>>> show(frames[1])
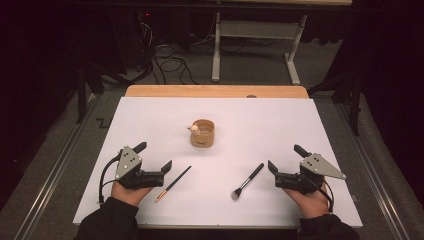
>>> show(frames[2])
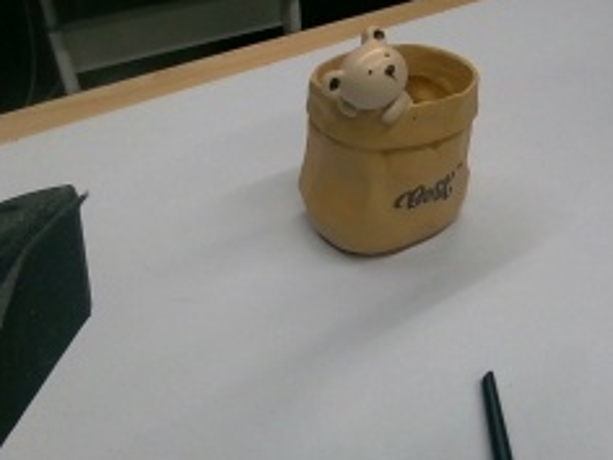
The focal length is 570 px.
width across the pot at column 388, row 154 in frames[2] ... 0.074 meters
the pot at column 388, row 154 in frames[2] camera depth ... 0.239 meters
